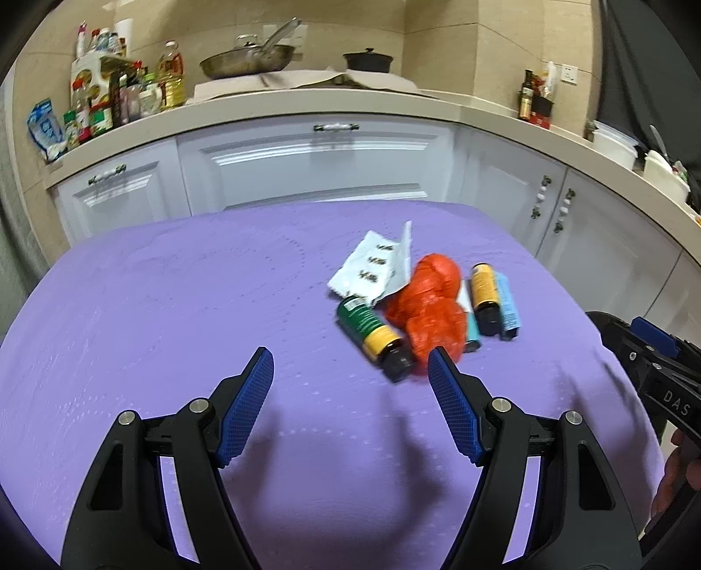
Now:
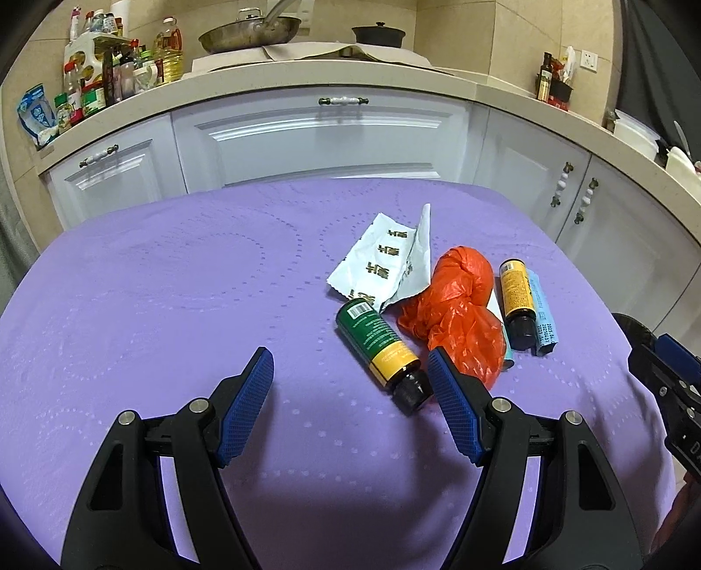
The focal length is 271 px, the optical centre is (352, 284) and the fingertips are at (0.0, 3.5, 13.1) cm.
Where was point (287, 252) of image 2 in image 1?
[293, 264]
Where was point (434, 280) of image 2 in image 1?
[412, 280]
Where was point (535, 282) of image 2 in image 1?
[502, 281]
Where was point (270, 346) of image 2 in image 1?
[272, 344]
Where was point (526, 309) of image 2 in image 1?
[491, 302]
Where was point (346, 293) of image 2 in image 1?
[343, 294]
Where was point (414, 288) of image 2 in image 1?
[397, 287]
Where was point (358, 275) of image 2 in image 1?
[352, 280]
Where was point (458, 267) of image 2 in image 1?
[430, 269]
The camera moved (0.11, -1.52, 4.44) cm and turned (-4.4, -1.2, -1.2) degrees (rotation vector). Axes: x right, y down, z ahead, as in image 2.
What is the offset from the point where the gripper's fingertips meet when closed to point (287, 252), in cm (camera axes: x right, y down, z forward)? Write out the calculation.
In image 1: (293, 264)
Lens distortion: small
Corrected for the turn = (293, 264) rotated by (4.4, 1.2, 1.2) degrees = (299, 242)
Shift in x = 299 - 287 = 12 px
Pixels from centre = 299 - 352 = -53 px
Depth = (focal length · move right - pixels from centre · move ahead) / shift = (271 · 0.11 - (-53) · 4.44) / 12 = (29.81 - (-235.32)) / 12 = 265.13 / 12 = 22.1 cm
Right of the camera ≈ -5.5 cm
Down from the camera ≈ -2.6 cm
From the fingertips = (right, down, depth) - fingertips = (-5.5, -2.6, 22.1) - (0.0, 3.5, 13.1) = (-5.5, -6.1, 9.0) cm
Between the fingers? no
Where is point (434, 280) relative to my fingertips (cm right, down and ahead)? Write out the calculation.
In image 1: (412, 280)
Lens distortion: small
Corrected for the turn = (412, 280) rotated by (4.4, 1.2, 1.2) degrees = (419, 260)
Shift in y = 260 - 280 = -20 px
Pixels from centre = 260 - 284 = -24 px
Depth = (focal length · move down - pixels from centre · move ahead) / shift = (271 · (-1.52) - (-24) · 4.44) / (-20) = (-411.92 - (-106.56)) / (-20) = -305.36 / (-20) = 15.3 cm
Right of the camera = (x - centre x) · depth / focal length = (434 - 352) · 15.3 / 271 = 4.6 cm
Down from the camera = (y - centre y) · depth / focal length = (280 - 284) · 15.3 / 271 = -0.2 cm
From the fingertips = (right, down, depth) - fingertips = (4.6, -0.2, 15.3) - (0.0, 3.5, 13.1) = (4.6, -3.7, 2.2) cm
Between the fingers? no
